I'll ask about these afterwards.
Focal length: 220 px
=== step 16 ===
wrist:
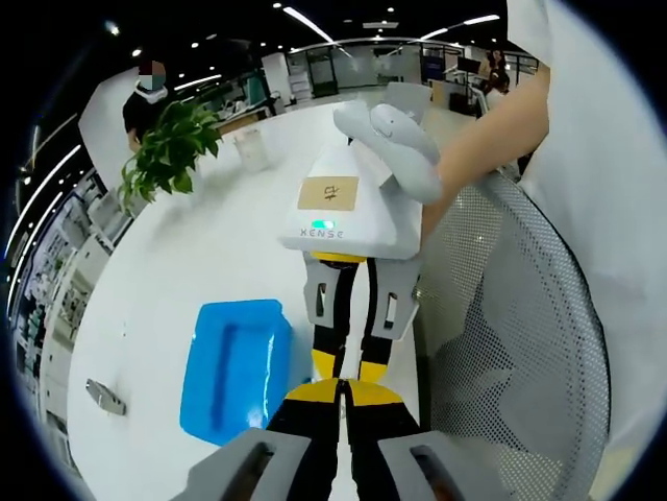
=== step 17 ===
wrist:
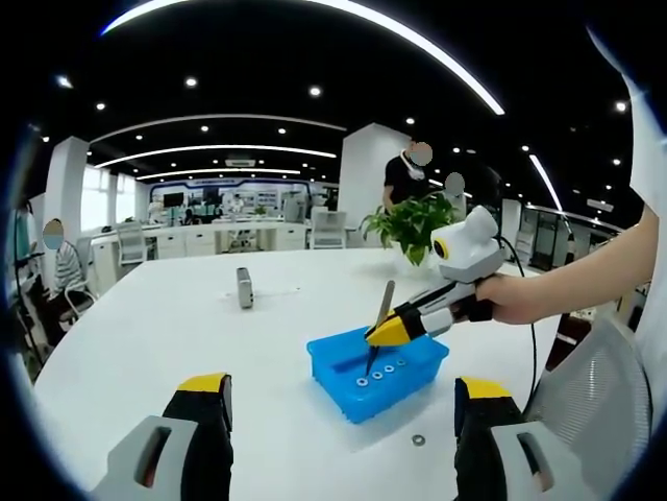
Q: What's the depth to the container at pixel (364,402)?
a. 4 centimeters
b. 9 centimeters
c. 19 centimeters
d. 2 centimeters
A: c
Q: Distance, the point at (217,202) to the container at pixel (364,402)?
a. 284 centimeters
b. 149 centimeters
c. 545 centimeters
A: c
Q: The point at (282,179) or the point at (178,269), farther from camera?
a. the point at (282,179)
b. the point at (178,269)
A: a
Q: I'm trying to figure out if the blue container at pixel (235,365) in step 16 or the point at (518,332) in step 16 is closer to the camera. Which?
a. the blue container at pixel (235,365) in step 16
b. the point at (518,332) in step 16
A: b
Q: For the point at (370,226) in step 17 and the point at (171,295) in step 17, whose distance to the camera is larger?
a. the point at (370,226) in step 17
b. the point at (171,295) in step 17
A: a
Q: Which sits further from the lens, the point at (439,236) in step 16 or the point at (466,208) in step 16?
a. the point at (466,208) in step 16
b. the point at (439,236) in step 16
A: b
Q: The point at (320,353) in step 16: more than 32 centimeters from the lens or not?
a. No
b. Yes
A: a
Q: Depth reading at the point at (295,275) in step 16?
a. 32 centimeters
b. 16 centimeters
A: a
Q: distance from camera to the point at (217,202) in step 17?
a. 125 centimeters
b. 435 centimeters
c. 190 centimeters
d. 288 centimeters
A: b
